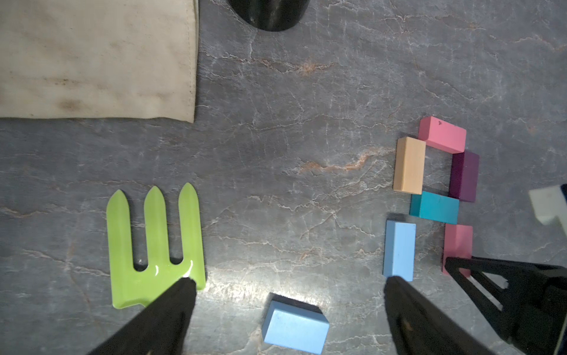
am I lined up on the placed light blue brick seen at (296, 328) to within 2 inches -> Nope
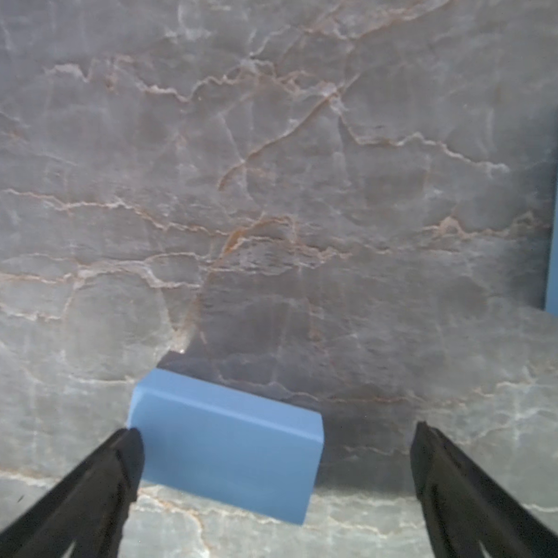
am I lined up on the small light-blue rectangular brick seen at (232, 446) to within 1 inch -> Yep
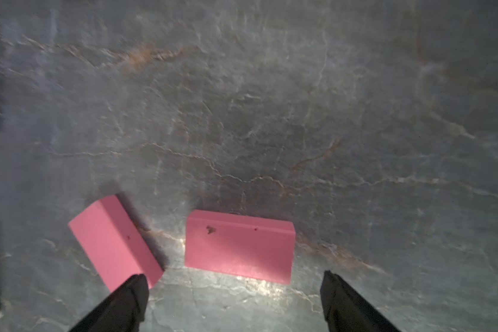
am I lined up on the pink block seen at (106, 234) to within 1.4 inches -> Nope
